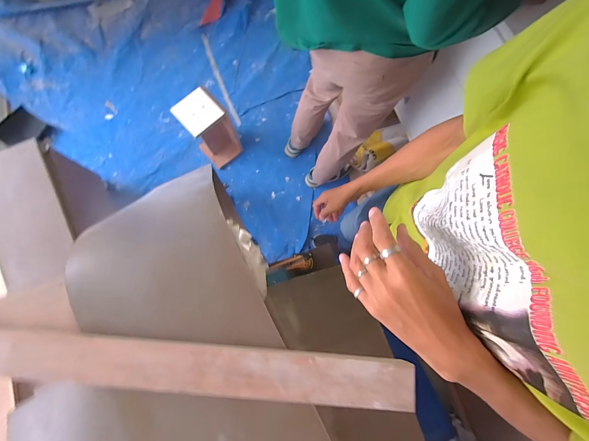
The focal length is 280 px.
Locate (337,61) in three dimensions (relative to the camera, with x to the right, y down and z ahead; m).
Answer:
(0.100, -0.367, 0.653)

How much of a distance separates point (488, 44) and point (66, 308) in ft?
3.118

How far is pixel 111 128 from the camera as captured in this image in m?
1.643

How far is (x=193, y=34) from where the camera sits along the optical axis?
5.789ft

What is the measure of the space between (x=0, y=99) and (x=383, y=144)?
86.42 inches

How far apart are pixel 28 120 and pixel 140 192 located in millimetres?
805

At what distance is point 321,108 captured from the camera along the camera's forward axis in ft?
3.701

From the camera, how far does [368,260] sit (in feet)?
0.939

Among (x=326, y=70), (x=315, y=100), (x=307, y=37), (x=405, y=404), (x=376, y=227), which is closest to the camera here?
(x=376, y=227)

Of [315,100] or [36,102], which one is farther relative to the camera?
[36,102]

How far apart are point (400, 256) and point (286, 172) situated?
1.292m

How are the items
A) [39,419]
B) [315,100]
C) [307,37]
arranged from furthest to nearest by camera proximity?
[315,100] → [307,37] → [39,419]

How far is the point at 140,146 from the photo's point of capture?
5.318 ft

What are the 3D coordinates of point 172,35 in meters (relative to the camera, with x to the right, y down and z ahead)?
(-0.765, -1.156, 1.772)

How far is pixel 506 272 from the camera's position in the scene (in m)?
0.246

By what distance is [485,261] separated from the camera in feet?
0.900

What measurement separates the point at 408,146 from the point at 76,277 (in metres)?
0.581

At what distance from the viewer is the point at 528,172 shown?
21.4 cm

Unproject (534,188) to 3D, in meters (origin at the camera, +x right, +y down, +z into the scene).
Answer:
(0.178, -0.023, 0.209)

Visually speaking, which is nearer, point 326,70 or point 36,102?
point 326,70

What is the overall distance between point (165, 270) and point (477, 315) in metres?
0.469

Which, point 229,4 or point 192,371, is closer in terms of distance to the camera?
point 192,371

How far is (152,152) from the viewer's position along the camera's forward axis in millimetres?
1565
